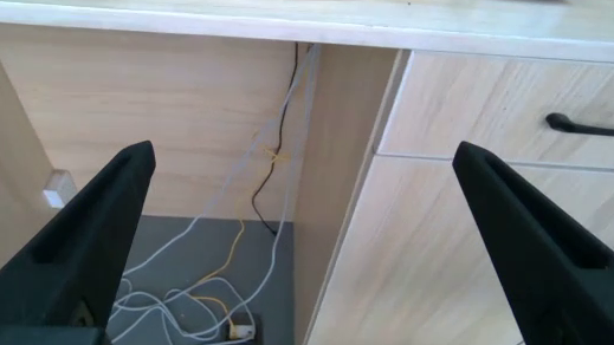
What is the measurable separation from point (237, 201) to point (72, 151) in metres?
0.503

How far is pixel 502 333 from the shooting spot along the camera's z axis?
0.850 metres

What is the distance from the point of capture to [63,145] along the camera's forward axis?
3.449 feet

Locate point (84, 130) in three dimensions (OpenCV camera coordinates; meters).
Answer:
(-0.606, -0.114, 1.011)

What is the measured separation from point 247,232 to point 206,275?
0.623 ft

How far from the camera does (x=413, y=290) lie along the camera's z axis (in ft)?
2.265

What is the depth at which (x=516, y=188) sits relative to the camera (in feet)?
0.369

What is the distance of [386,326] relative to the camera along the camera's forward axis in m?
0.794

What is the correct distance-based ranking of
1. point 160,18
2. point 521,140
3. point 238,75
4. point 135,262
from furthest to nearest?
point 135,262 → point 238,75 → point 521,140 → point 160,18

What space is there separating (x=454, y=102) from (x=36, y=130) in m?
1.075

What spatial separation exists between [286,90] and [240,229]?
0.530 meters

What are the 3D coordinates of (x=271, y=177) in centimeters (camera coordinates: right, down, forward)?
(-11.0, 1.7, 115.8)

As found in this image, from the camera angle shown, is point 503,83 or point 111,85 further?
point 111,85

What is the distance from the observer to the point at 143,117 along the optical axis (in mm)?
988

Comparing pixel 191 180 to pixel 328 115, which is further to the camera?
pixel 191 180

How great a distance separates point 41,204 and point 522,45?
3.906ft

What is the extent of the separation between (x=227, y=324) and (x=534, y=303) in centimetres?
110.1

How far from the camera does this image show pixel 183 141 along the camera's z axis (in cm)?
104.9

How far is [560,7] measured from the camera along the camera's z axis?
0.387 meters

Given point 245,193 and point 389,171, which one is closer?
point 389,171

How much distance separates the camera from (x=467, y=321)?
0.796m

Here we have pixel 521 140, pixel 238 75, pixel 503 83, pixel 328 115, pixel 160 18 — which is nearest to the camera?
pixel 160 18

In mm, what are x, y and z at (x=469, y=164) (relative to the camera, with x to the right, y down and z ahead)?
(51, -2, 128)
